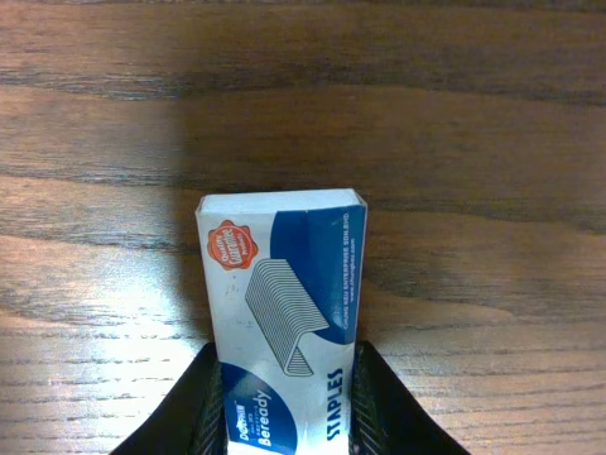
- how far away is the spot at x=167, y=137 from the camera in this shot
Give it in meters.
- 0.08 meters
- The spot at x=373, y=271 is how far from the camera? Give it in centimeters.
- 9 centimeters
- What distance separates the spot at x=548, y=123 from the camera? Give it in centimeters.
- 8 centimeters
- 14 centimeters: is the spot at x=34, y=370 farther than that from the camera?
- no
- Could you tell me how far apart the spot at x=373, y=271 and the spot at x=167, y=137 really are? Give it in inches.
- 2 inches
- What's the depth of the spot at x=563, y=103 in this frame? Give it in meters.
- 0.08 meters
